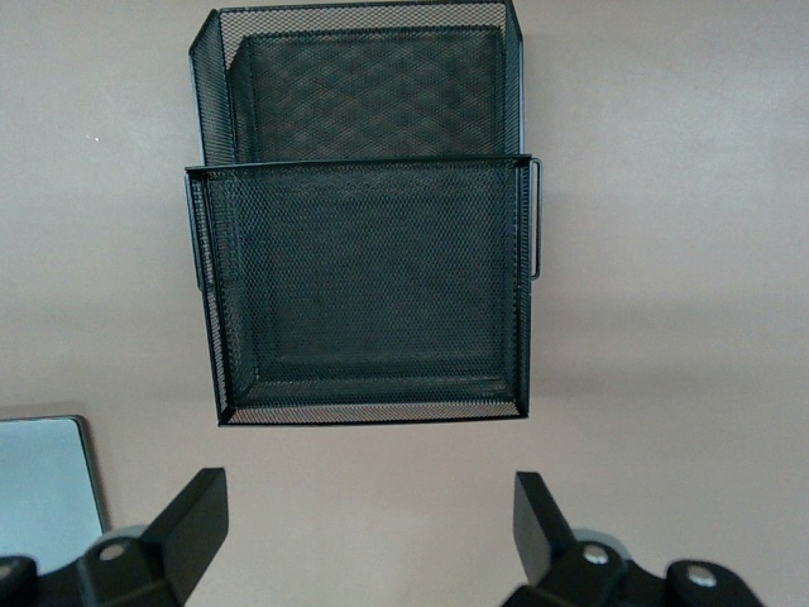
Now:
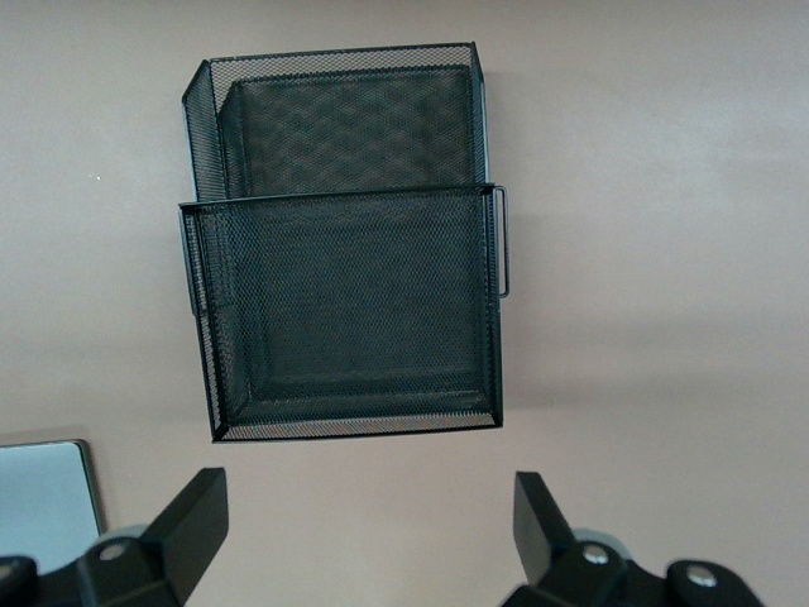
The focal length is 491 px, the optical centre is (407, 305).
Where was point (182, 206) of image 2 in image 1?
[189, 170]
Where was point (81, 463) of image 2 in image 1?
[79, 440]
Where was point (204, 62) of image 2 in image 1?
[213, 12]
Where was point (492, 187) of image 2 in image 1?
[528, 159]
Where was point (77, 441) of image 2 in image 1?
[75, 418]
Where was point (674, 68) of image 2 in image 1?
[724, 35]
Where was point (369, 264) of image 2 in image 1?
[387, 240]
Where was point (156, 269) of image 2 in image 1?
[158, 240]
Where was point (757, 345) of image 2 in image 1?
[793, 337]
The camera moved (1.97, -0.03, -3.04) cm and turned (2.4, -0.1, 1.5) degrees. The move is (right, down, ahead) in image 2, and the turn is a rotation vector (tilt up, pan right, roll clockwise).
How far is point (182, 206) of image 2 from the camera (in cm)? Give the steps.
Match in image 1: (189, 170)
Lens distortion: small
Corrected for the turn = (189, 170) rotated by (-2.4, 0.1, -1.5) degrees = (189, 198)
Shift in y = 198 - 206 = -8 px, too small to triangulate
Depth by eye ≈ 38.1 cm
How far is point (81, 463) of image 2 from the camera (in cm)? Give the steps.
Match in image 1: (79, 440)
Lens distortion: small
Corrected for the turn = (79, 440) rotated by (-2.4, 0.1, -1.5) degrees = (80, 471)
Shift in y = 471 - 463 = 8 px, too small to triangulate
Depth by eye ≈ 57.5 cm
